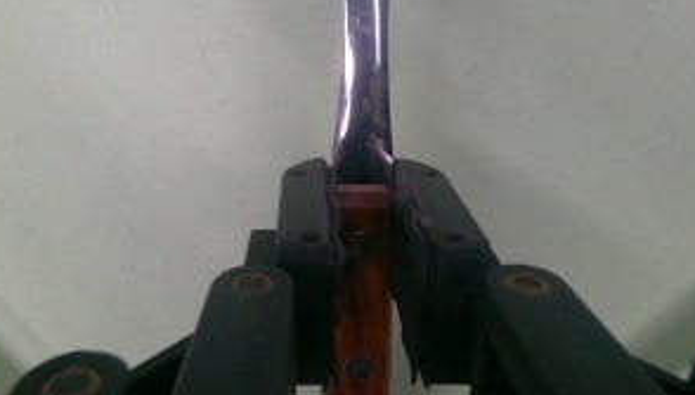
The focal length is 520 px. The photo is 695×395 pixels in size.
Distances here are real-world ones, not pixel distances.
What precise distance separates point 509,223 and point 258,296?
0.088 meters

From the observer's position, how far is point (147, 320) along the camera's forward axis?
148mm

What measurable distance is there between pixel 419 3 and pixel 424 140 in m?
0.036

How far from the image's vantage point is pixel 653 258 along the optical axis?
13.6 centimetres

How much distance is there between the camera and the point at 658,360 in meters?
0.136

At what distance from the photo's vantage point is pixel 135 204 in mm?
144

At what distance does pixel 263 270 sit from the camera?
0.073 metres

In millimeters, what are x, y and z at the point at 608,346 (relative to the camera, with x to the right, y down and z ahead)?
(30, 17, 61)

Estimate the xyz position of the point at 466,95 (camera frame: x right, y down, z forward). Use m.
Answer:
(0.031, -0.026, 0.134)

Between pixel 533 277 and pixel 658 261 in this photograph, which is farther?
pixel 658 261

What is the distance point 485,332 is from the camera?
0.237ft

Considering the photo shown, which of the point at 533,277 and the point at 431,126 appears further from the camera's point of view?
the point at 431,126

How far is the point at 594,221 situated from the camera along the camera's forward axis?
0.446 ft

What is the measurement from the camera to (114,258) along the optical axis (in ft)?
0.480

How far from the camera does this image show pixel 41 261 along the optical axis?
148 mm

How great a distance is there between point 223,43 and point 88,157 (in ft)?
0.168

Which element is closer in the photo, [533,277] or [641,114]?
[533,277]

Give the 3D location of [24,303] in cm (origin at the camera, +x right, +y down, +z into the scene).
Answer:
(-9.7, 3.2, 14.9)

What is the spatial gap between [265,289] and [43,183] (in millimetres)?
110
